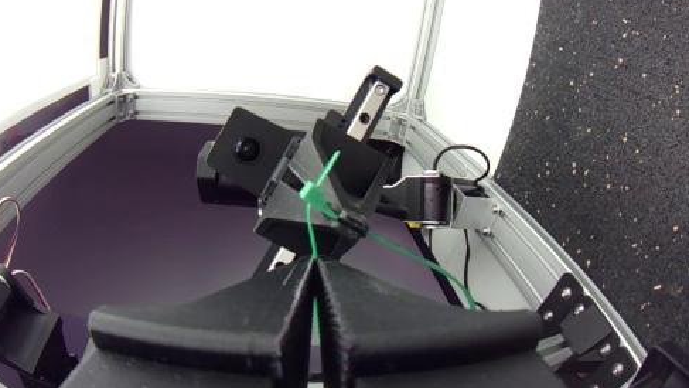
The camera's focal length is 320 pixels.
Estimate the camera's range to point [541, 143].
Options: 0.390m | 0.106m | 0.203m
0.390m
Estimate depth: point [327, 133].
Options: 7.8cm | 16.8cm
16.8cm
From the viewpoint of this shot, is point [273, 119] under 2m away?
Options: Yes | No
Yes
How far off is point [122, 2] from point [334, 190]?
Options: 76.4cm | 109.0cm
76.4cm
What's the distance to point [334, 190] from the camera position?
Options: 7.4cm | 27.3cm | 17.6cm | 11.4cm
11.4cm
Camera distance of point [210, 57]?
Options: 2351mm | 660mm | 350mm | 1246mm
660mm
